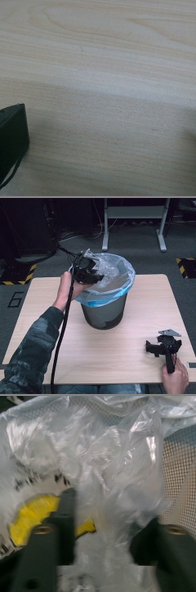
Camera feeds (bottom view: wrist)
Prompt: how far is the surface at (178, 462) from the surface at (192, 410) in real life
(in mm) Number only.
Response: 45

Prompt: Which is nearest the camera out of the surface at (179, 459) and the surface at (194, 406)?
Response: surface at (194, 406)

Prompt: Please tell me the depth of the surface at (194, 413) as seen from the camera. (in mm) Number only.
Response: 145

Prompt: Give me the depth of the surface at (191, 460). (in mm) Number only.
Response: 158

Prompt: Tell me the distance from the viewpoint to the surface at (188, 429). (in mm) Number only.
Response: 152

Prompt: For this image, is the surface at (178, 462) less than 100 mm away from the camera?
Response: No.

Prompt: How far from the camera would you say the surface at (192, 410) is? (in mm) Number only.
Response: 146

